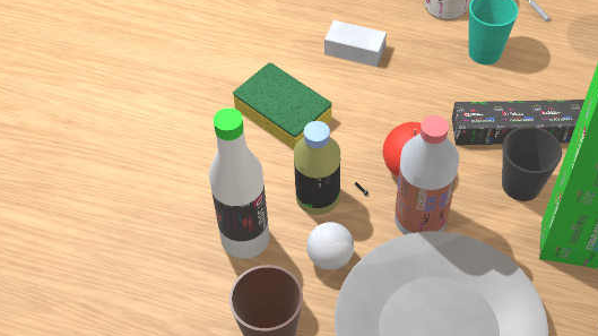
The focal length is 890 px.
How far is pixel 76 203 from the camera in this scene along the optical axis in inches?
44.98

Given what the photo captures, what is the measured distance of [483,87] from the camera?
4.063 ft

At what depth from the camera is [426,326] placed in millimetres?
1021

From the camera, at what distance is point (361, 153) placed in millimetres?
1177

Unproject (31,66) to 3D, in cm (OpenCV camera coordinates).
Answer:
(-38.2, -14.5, 128.5)

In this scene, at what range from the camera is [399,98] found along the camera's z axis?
4.037 feet

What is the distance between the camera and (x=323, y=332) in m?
1.026

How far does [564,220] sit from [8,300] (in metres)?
0.654

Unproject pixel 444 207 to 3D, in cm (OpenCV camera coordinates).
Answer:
(17.3, 4.7, 104.8)

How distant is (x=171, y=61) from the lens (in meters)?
1.283

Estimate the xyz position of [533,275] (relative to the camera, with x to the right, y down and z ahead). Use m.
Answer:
(0.281, 0.129, 1.060)

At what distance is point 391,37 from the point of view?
51.18 inches

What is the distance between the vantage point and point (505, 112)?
3.822 ft
